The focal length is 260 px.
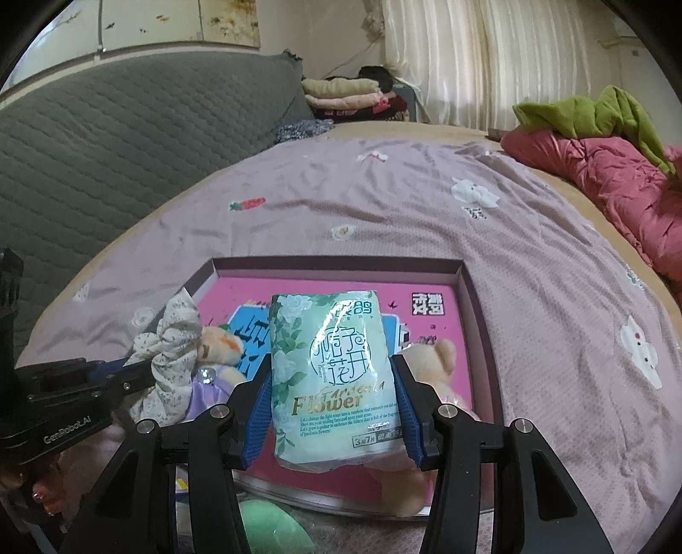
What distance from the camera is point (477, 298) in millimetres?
199

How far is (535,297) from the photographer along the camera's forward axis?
0.715 ft

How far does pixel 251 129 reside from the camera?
37.73 inches

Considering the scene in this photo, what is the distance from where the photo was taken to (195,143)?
0.701 meters

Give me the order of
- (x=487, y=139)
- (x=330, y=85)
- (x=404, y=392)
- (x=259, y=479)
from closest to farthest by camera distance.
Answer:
(x=404, y=392), (x=259, y=479), (x=487, y=139), (x=330, y=85)

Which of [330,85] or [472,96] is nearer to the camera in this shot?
[330,85]

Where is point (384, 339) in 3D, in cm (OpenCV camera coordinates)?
(2.0, 2.0, 10.8)

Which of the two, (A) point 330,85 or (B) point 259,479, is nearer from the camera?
(B) point 259,479

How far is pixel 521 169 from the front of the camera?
18.63 inches

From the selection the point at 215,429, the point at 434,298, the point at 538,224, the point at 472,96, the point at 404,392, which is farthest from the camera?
the point at 472,96

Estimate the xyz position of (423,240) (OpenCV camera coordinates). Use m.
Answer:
(0.108, -0.065, 0.312)

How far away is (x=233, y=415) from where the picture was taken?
7.3cm

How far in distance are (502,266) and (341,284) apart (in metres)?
0.187

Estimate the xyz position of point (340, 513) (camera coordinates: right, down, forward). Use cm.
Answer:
(0.2, 10.4, 9.1)

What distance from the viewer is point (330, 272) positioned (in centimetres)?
28.5

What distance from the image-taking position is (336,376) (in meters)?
0.095

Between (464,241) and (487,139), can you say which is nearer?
(464,241)

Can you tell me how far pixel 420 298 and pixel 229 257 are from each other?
22.9 cm

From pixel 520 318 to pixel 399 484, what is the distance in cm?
19.2

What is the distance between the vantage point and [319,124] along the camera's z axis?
4.009 ft

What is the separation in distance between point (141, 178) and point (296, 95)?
3.818 feet

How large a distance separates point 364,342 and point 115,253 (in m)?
0.576

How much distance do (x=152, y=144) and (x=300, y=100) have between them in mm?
1109
